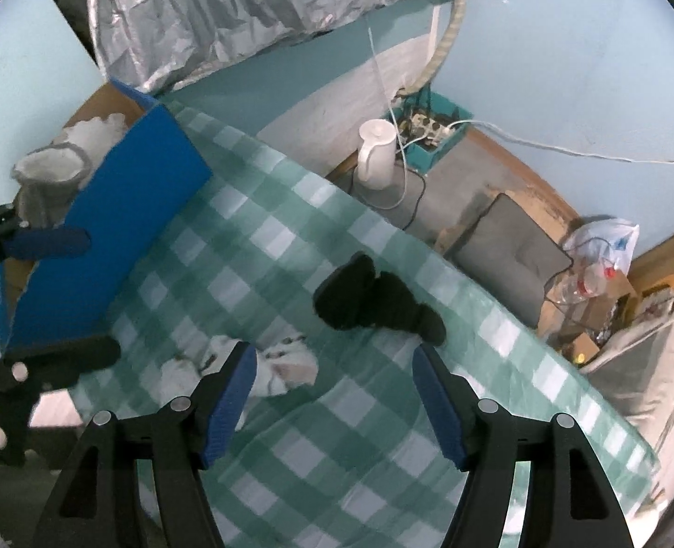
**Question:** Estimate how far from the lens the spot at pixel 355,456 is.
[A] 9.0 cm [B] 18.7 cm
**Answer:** B

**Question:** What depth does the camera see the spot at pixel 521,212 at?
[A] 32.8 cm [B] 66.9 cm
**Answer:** B

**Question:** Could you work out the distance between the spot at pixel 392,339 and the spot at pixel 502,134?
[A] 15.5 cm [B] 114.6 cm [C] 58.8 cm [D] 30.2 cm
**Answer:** B

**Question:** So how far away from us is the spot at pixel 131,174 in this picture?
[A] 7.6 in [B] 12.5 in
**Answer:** A

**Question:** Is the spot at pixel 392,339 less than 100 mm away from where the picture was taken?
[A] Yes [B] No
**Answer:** B

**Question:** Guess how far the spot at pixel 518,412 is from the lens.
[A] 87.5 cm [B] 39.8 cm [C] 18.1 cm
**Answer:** C

